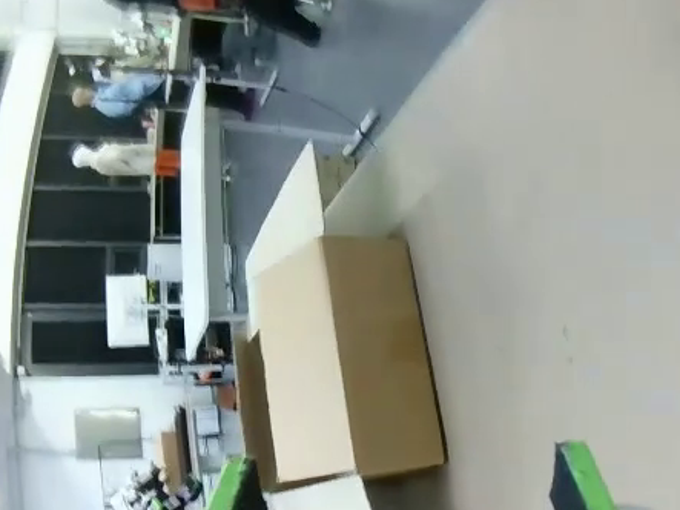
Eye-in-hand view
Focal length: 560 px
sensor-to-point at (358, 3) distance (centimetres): 285.8
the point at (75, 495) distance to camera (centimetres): 455.5
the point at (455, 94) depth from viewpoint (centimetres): 54.0
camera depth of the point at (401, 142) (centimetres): 63.8
